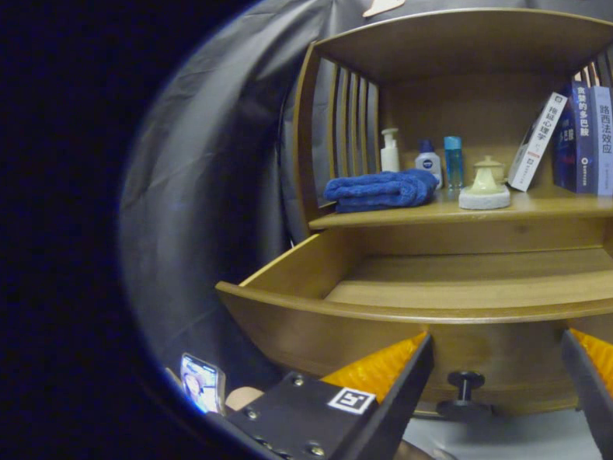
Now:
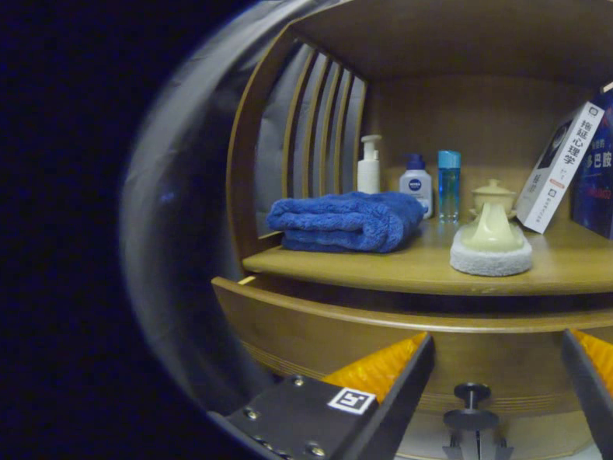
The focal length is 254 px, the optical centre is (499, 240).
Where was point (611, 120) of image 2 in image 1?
[572, 104]
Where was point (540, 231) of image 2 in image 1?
[523, 190]
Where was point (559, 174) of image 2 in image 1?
[535, 148]
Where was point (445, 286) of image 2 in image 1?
[456, 216]
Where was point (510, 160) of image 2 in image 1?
[501, 140]
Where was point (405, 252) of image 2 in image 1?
[428, 205]
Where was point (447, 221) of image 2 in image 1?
[454, 189]
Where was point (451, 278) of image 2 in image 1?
[460, 213]
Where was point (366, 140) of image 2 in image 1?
[386, 132]
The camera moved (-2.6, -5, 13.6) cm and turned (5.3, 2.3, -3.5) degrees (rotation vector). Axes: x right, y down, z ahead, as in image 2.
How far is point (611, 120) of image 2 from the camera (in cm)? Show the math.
Match in image 1: (572, 104)
Lens distortion: too large to triangulate
Depth ≈ 31.5 cm
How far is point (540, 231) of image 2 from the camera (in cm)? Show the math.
Match in image 1: (523, 190)
Lens distortion: too large to triangulate
Depth ≈ 37.0 cm
